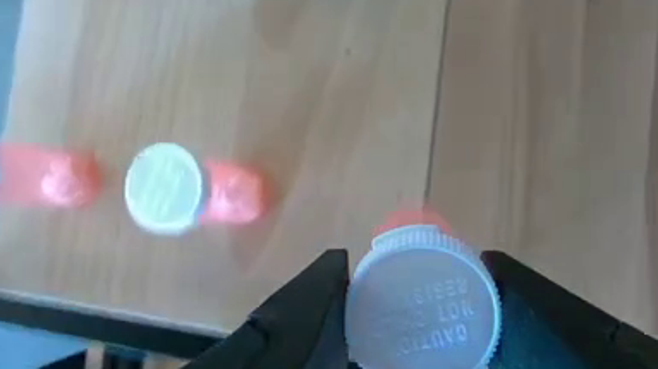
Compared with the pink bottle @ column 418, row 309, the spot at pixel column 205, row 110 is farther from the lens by 15 centimetres.
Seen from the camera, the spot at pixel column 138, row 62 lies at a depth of 25 centimetres.
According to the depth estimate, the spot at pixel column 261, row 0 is 23 centimetres from the camera.
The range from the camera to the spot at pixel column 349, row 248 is 22 centimetres.
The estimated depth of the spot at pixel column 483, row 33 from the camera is 35 centimetres.
